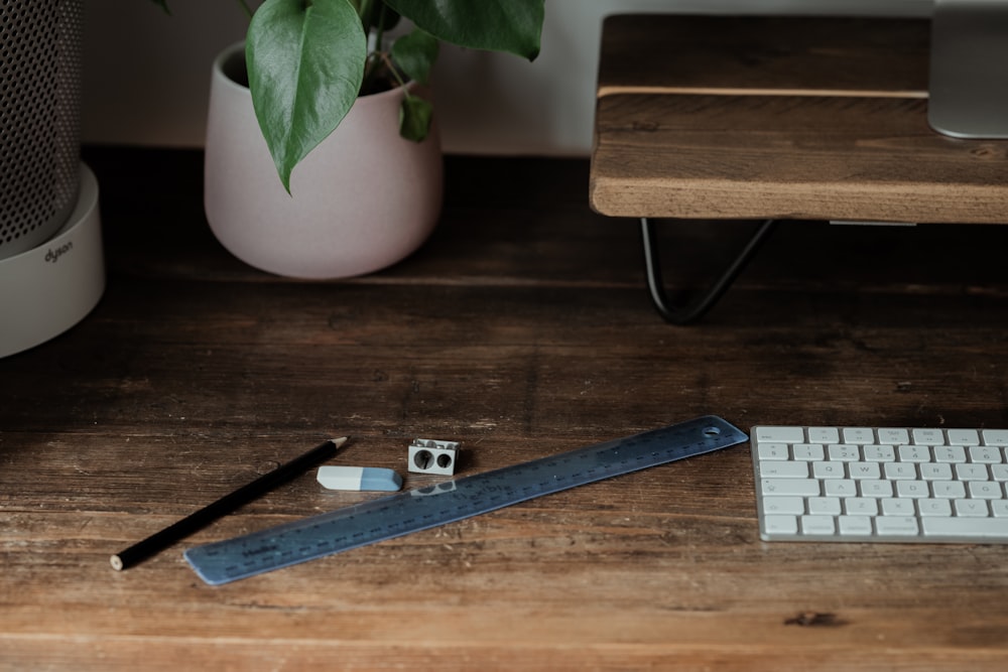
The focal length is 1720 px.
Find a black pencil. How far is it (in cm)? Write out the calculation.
Location: (224, 505)
Opposite edges: (113, 567), (345, 438)
Size in pixels = sqrt((345 - 113)^2 + (567 - 438)^2) = 265 px
Physical size: about 14.0 cm
Distance from the camera = focal length * physical size / size in pixels = 1720 * 14.0 / 265 = 90.9 cm
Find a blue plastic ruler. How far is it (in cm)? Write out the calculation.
Location: (452, 500)
Opposite edges: (194, 568), (734, 427)
Size in pixels = sqrt((734 - 194)^2 + (568 - 427)^2) = 558 px
Physical size: about 29.7 cm
Distance from the camera = focal length * physical size / size in pixels = 1720 * 29.7 / 558 = 91.5 cm
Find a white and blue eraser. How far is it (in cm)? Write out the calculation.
Location: (359, 478)
Opposite edges: (319, 476), (401, 481)
Size in pixels = sqrt((401 - 319)^2 + (481 - 476)^2) = 82 px
Physical size: about 4.5 cm
Distance from the camera = focal length * physical size / size in pixels = 1720 * 4.5 / 82 = 94.4 cm
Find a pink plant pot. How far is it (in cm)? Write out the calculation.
Location: (327, 187)
Opposite edges: (206, 161), (439, 214)
Size in pixels = sqrt((439 - 206)^2 + (214 - 161)^2) = 239 px
Physical size: about 14.8 cm
Distance from the camera = focal length * physical size / size in pixels = 1720 * 14.8 / 239 = 106.5 cm
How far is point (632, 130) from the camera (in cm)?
99.7
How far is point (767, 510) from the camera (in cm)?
90.1
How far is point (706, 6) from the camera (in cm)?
119.7
